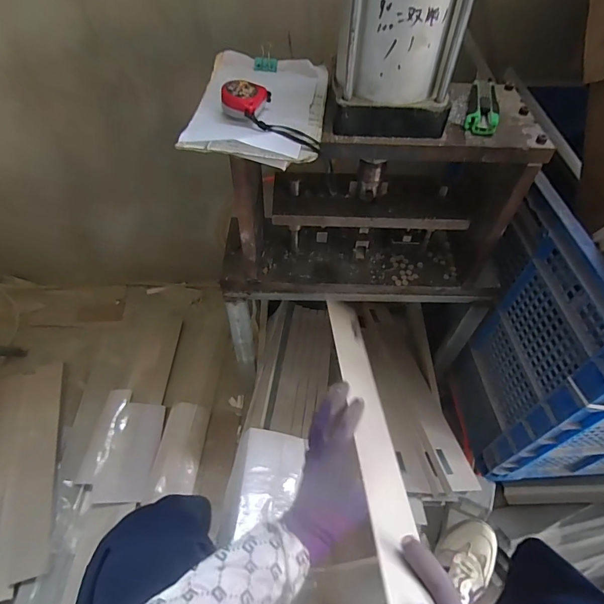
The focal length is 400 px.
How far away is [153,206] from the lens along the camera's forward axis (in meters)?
1.067

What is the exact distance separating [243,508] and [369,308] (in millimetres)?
626

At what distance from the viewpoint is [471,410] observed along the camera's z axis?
0.926 metres

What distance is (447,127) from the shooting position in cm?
52.3

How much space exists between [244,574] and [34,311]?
1.173 meters

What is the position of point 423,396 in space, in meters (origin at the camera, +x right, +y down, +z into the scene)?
(0.265, 0.206, 0.876)

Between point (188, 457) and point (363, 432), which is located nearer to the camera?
point (363, 432)

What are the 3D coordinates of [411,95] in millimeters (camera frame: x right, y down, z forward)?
(128, -242, 473)

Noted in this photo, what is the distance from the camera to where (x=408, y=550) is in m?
0.349

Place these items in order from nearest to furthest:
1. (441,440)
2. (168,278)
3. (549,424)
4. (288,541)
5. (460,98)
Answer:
1. (288,541)
2. (460,98)
3. (549,424)
4. (441,440)
5. (168,278)

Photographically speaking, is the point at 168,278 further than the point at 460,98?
Yes

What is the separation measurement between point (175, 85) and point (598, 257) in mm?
795

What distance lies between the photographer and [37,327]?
1.221 metres

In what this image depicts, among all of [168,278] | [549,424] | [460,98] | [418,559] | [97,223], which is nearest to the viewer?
[418,559]

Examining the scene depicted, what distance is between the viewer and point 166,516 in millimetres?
525

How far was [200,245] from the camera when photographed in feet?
3.867

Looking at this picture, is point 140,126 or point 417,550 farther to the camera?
point 140,126

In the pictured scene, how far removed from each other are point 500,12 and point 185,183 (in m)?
0.752

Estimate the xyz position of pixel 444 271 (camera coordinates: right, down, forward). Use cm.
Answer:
(26.4, -5.7, 74.6)

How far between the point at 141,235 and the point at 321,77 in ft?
2.514

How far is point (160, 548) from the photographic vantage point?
1.731 feet

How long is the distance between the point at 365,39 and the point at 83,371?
105.1cm

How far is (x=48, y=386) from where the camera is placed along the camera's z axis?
1030 mm
